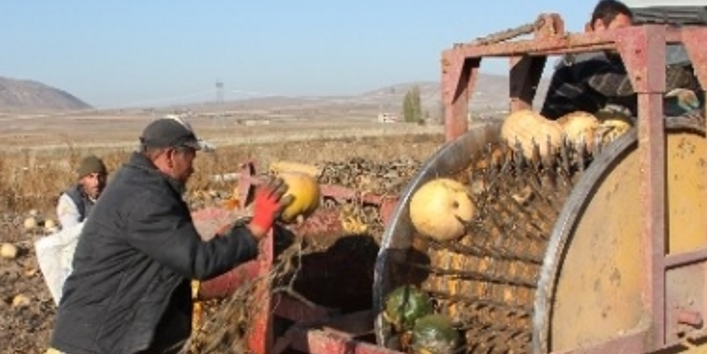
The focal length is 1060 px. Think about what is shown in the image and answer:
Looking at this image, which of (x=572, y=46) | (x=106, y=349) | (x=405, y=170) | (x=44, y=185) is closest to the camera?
(x=106, y=349)

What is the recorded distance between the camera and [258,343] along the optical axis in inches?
214

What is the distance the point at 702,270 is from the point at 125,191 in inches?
115

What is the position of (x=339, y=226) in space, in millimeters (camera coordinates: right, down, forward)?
(-92, 322, 6850)

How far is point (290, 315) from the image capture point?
18.4 ft

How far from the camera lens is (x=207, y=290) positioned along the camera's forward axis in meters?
5.86

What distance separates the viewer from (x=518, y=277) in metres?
5.57

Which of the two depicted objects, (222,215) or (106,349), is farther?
(222,215)

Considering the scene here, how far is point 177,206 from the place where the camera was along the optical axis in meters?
4.66

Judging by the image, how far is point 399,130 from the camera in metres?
59.4

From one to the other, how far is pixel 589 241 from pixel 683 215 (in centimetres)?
72

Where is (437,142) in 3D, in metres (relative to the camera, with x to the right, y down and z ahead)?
(2.60, -1.08, 33.53)

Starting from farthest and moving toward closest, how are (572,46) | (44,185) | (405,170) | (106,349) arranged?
1. (44,185)
2. (405,170)
3. (572,46)
4. (106,349)

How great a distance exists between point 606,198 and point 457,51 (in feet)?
4.67

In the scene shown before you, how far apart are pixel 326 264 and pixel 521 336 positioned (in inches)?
63.2

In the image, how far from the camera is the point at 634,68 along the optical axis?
16.8 feet

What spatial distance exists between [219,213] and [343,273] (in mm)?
967

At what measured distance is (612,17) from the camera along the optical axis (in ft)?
23.2

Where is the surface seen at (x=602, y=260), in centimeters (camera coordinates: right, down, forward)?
(119, 40, 519)

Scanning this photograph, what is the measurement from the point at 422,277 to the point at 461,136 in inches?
34.4

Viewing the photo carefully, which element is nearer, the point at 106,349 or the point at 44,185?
the point at 106,349

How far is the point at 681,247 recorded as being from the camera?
5555 millimetres
